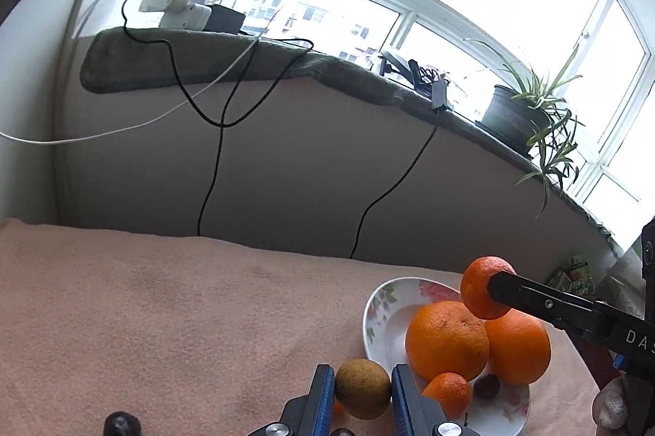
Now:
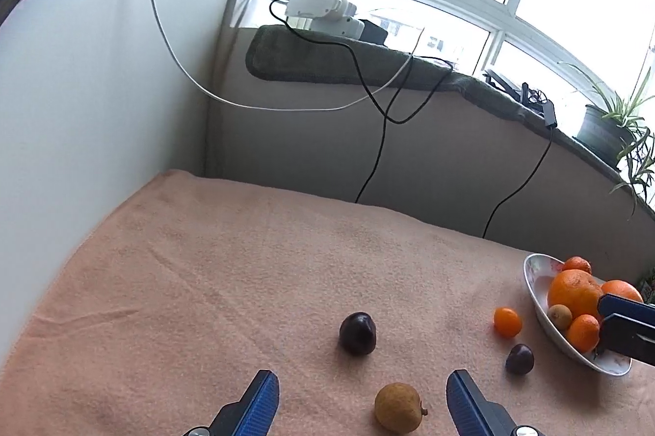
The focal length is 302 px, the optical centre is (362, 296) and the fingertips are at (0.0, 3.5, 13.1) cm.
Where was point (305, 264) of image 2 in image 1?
[87, 339]
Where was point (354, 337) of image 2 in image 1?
out of view
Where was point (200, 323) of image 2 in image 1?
[4, 420]
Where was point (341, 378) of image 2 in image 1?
out of view
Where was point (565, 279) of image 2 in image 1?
[427, 320]
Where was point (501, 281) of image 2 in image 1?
[342, 323]
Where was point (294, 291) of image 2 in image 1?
[73, 377]
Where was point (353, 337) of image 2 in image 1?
out of view
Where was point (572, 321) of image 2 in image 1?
[428, 383]
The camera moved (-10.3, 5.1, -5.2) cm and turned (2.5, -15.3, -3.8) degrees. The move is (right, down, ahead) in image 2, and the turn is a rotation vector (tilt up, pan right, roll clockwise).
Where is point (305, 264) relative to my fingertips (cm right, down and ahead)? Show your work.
In image 1: (87, 339)
Lens distortion: too large to triangulate
Depth by eye ≈ 23.9 cm
Right of the camera = (x - centre x) * depth / focal length = (305 - 362) * 23.9 / 302 = -4.5 cm
Down from the camera = (y - centre y) * depth / focal length = (264 - 296) * 23.9 / 302 = -2.5 cm
Offset = (right, down, depth) - fingertips = (-4.5, -2.5, 23.9) - (0.0, 3.5, 13.1) = (-4.5, -6.0, 10.8) cm
Between the fingers? no
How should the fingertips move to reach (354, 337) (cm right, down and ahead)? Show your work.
In image 1: out of view, so can't triangulate
Depth by eye ≈ 18.6 cm
Right of the camera = (x - centre x) * depth / focal length = (354 - 362) * 18.6 / 302 = -0.5 cm
Down from the camera = (y - centre y) * depth / focal length = (337 - 296) * 18.6 / 302 = 2.5 cm
Offset = (right, down, depth) - fingertips = (-0.5, 2.5, 18.6) - (0.0, 3.5, 13.1) = (-0.5, -1.0, 5.5) cm
Between the fingers? no
